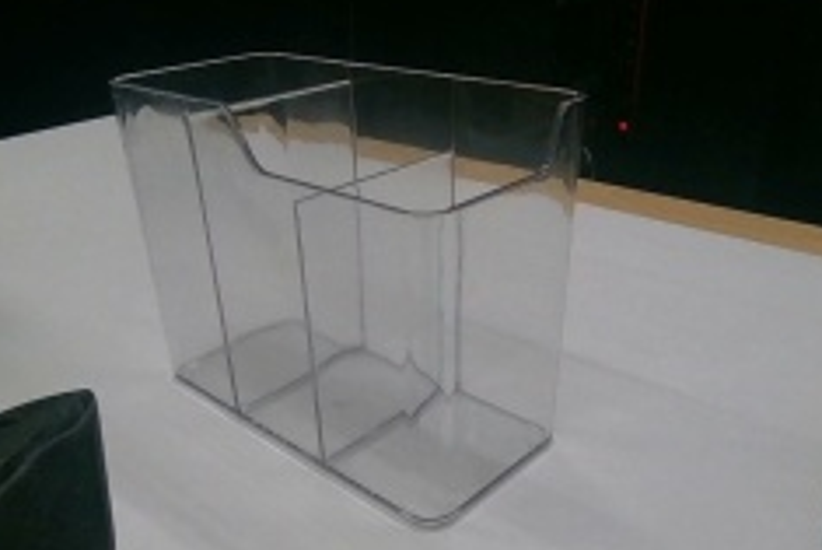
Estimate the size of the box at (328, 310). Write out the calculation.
True size: about 12.3 cm
Opposite edges: (315, 460), (351, 63)
Apparent size = sqrt((351 - 315)^2 + (460 - 63)^2) = 399 px
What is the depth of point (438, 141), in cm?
22.1
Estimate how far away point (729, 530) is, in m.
0.199
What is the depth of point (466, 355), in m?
0.180
